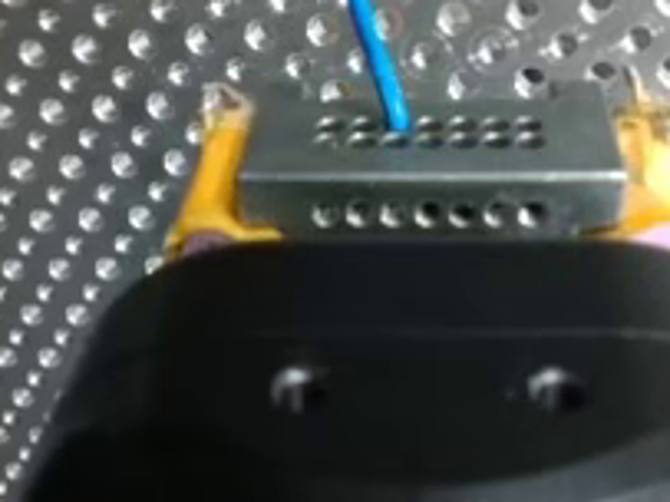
depth to the connector @ 424,153 - 121 millimetres
point 473,146 to the connector @ 424,153 dist - 6 millimetres
point 394,384 ↔ point 305,440 distance - 9 millimetres
distance from camera to point 368,308 - 86 millimetres
point 262,371 range from camera - 80 millimetres
